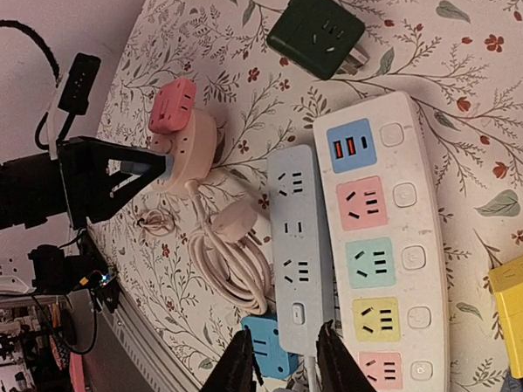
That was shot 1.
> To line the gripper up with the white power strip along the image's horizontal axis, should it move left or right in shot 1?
right
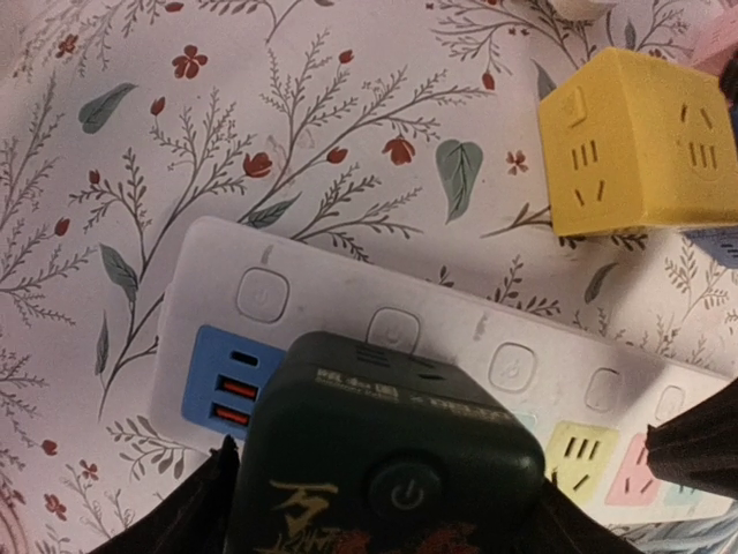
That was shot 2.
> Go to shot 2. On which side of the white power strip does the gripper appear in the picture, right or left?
left
